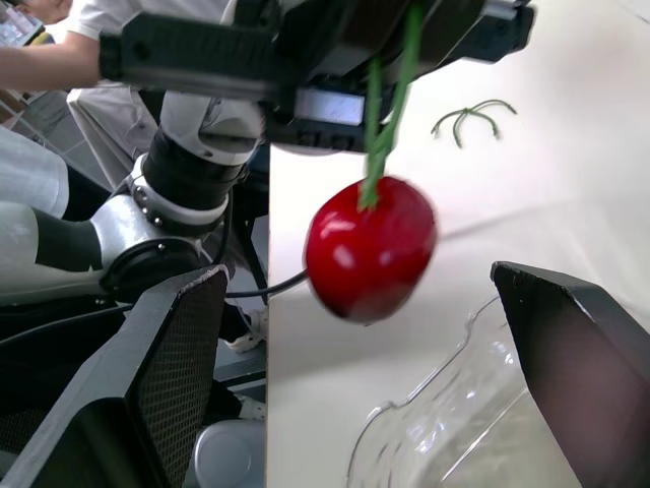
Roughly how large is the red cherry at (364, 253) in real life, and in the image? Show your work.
True size ≈ 3.2 cm
Endpoints: (335, 313), (400, 181)
Size in pixels = sqrt((400 - 335)^2 + (313 - 181)^2) = 147 px
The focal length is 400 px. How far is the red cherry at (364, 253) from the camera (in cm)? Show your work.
Depth = focal length * true size / size in pixels = 400 * 3.2 / 147 = 8.7 cm
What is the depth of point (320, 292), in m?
0.09
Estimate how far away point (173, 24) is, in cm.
9.4
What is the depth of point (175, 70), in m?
0.10
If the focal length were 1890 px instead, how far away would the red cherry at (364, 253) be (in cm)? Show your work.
Depth = focal length * true size / size in pixels = 1890 * 3.2 / 147 = 41.1 cm
